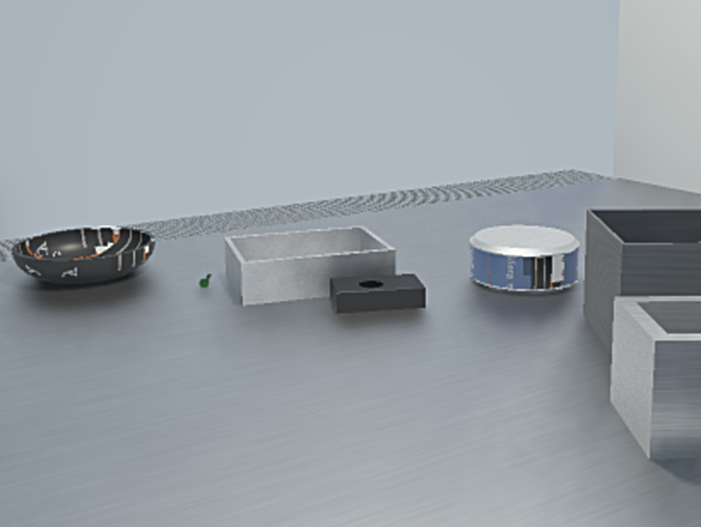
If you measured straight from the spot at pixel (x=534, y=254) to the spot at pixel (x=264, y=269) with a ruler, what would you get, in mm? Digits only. 198
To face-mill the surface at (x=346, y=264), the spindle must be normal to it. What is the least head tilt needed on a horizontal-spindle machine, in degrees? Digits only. 1
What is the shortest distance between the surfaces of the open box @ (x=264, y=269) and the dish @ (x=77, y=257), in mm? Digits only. 62
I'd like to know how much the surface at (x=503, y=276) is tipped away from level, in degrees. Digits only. 90
